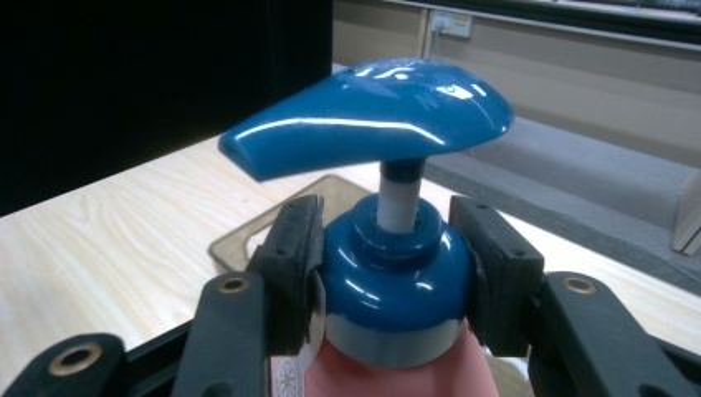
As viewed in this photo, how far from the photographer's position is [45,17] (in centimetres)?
76.9

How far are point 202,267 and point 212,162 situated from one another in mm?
217

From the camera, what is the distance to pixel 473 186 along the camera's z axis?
168.4 cm

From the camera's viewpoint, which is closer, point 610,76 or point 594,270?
point 594,270

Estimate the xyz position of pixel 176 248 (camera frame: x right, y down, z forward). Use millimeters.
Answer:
(-193, 56, 397)

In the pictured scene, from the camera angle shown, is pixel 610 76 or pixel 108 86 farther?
pixel 610 76

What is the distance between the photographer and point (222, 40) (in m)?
1.189

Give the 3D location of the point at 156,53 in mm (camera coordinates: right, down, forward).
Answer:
(-544, -406, 1002)

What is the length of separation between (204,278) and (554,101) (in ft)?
4.796

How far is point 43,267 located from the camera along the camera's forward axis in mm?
371

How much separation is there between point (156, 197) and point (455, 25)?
55.98 inches

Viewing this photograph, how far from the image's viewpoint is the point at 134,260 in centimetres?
38.3

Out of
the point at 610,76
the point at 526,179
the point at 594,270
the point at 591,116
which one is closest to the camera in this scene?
the point at 594,270

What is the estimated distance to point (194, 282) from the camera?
1.186 feet

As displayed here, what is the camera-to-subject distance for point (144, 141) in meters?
1.080

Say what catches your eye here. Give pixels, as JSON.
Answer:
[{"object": "small round printed emblem", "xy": [286, 377]}, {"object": "pink bottle", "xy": [397, 373]}]

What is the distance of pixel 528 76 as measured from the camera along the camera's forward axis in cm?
140.6

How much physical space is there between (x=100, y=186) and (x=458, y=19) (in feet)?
4.746
